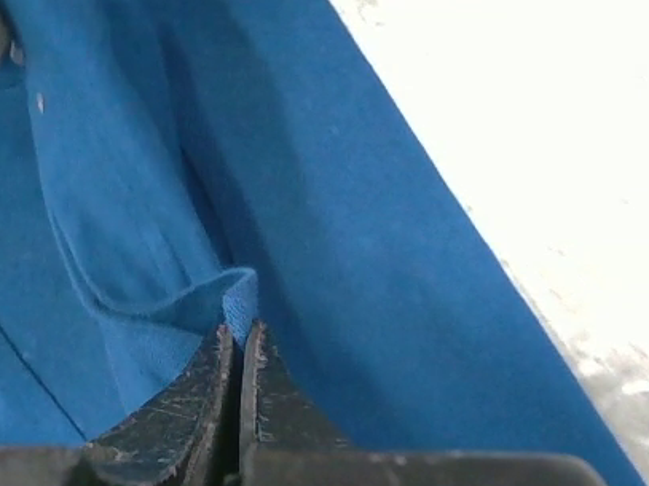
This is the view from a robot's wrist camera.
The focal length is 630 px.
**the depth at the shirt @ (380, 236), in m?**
approx. 0.202 m

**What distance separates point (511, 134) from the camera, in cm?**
approx. 20.1 cm

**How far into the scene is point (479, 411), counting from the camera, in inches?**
approx. 7.7 in

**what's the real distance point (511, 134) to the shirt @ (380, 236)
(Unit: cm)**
approx. 5.1 cm

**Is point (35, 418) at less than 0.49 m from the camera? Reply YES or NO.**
YES

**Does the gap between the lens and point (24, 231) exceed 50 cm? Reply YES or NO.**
NO

